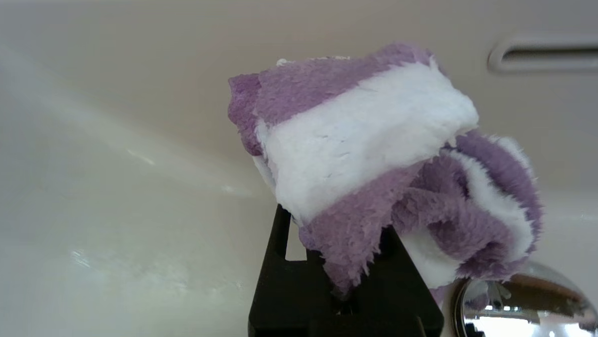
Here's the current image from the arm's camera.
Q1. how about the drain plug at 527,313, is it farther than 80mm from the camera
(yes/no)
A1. yes

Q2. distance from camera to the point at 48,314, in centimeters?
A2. Approximately 17cm.

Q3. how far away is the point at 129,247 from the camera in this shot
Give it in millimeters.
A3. About 197mm.

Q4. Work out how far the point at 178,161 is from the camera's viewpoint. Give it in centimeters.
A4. I'd say 21cm.

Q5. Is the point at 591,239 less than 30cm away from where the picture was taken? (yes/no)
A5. yes

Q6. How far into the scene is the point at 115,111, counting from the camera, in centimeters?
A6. It's about 19cm away.

